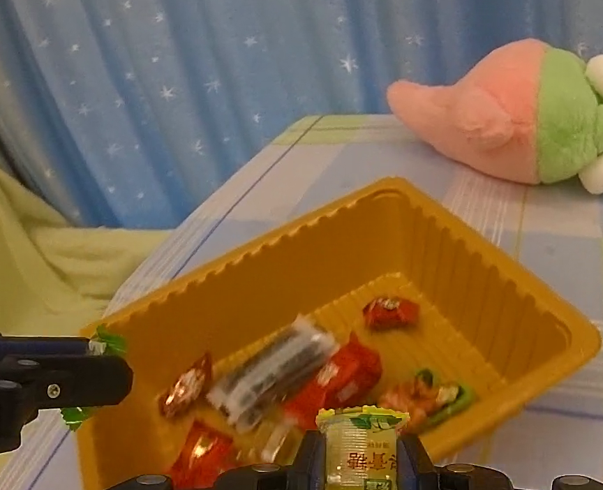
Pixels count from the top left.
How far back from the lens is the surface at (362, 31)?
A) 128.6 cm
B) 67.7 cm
B
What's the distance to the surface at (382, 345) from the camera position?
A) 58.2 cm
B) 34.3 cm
B
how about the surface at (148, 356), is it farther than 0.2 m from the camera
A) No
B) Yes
B
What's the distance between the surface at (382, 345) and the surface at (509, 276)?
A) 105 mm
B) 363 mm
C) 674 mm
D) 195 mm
A
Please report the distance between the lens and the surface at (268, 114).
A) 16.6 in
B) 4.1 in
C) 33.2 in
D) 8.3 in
C
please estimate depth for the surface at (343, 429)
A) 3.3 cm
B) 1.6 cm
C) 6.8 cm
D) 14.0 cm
D
